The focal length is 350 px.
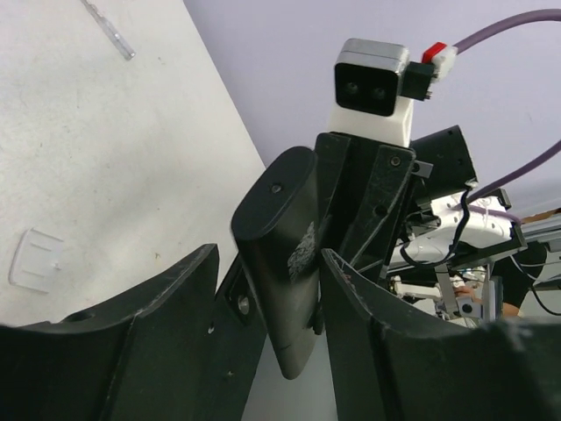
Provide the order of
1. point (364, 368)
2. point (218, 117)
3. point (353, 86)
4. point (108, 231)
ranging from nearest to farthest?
point (364, 368)
point (353, 86)
point (108, 231)
point (218, 117)

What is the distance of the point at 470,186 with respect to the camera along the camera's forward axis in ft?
0.910

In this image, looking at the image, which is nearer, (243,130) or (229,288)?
(229,288)

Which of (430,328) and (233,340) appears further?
(233,340)

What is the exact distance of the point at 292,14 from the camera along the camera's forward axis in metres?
0.650

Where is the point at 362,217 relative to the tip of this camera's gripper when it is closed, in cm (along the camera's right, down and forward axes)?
(5.6, -1.5, 6.0)

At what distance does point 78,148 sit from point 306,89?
1.605 feet

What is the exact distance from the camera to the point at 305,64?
69.2 cm

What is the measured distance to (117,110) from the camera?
1.371ft

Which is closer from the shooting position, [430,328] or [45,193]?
[430,328]

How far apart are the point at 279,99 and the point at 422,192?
51.8cm

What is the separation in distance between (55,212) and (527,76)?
793 mm

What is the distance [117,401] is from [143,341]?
11mm

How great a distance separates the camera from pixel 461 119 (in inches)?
27.75

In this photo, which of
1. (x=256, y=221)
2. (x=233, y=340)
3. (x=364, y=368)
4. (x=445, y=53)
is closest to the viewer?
(x=364, y=368)

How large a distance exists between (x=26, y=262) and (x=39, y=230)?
0.031 meters

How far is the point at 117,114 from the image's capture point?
0.416m

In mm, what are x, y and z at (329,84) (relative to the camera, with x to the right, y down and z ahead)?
(103, -266, 704)

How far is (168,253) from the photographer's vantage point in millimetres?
429

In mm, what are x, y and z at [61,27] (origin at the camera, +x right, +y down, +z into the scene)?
(-240, -206, 376)

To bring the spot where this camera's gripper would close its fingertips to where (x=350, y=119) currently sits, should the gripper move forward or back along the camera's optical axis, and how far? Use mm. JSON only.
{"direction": "forward", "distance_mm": 88}

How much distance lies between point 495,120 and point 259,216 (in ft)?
2.495

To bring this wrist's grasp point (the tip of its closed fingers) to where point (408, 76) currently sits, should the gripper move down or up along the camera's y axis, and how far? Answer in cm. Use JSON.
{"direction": "up", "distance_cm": 9.9}

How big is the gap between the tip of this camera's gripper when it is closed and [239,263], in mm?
425

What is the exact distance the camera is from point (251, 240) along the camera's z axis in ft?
0.338

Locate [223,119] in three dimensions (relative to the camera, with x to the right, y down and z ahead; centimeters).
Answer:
(-10.6, -18.4, 66.9)

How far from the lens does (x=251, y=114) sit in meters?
0.766
